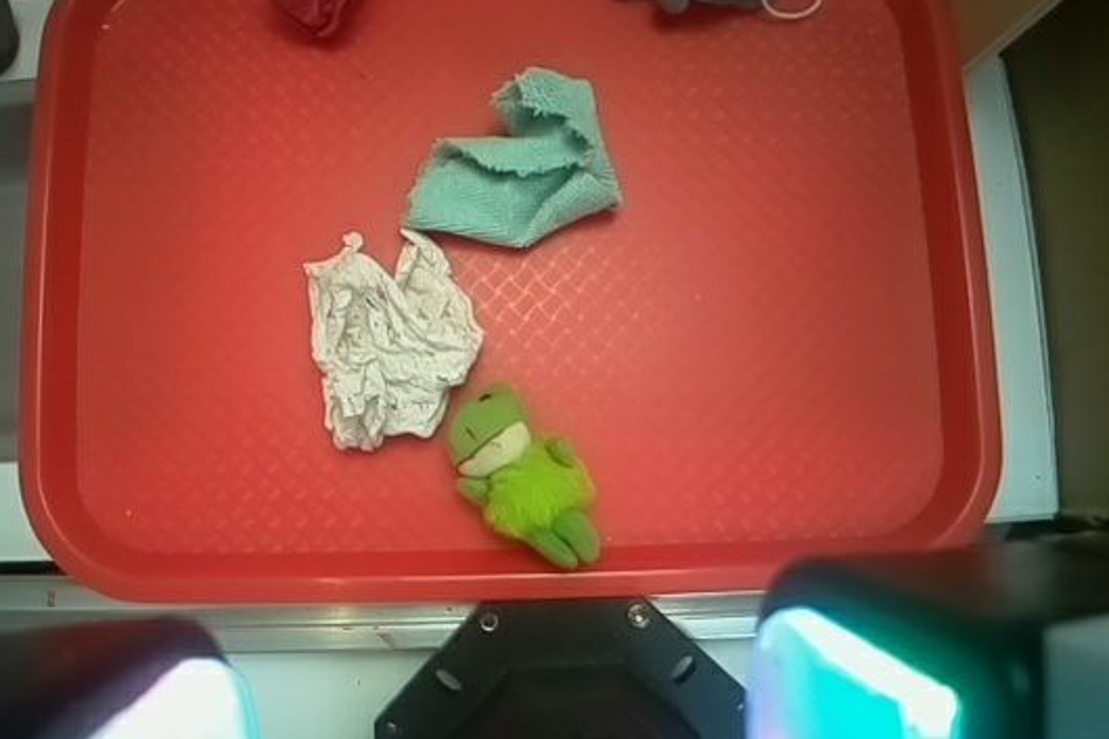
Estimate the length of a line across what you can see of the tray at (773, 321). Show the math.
True size ~ 40.8 cm
Edges: (27, 257), (979, 244)
Size in the image = sqrt((979 - 27)**2 + (257 - 244)**2) = 952 px
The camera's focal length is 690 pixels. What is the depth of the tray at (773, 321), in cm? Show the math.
Depth = focal length * true size / size in the image = 690 * 40.8 / 952 = 29.6 cm
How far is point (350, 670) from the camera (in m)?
0.28
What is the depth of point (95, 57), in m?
0.30
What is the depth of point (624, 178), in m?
0.30
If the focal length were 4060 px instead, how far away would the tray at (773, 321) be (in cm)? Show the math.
Depth = focal length * true size / size in the image = 4060 * 40.8 / 952 = 174.0 cm
